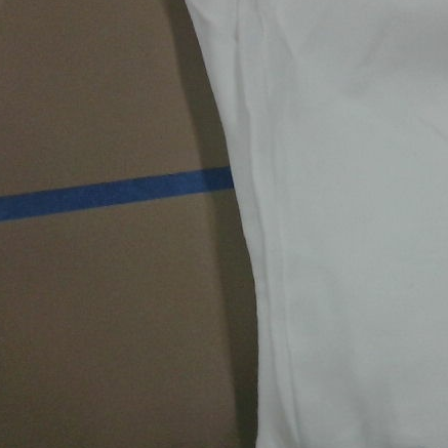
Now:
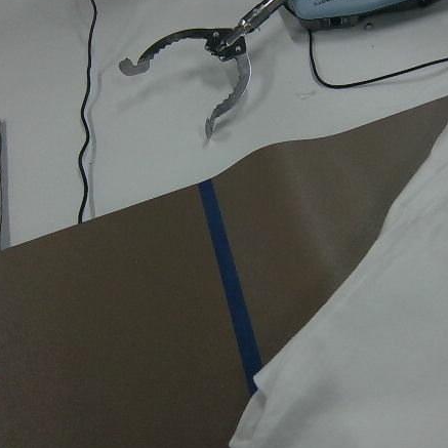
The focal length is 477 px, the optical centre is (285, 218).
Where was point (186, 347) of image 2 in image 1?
out of view
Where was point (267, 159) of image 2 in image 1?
out of view
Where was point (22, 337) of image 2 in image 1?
out of view
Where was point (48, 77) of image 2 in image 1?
out of view
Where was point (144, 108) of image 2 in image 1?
out of view
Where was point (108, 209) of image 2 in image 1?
out of view
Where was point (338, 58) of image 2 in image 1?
out of view
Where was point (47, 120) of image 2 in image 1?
out of view
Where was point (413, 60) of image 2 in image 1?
out of view
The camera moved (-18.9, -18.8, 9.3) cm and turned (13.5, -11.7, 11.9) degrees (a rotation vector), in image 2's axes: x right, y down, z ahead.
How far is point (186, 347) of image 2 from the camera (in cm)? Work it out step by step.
In image 1: out of view, so can't triangulate
Depth by eye ≈ 26.1 cm
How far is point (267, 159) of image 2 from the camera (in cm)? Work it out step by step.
In image 1: out of view, so can't triangulate
Depth by eye ≈ 33.0 cm
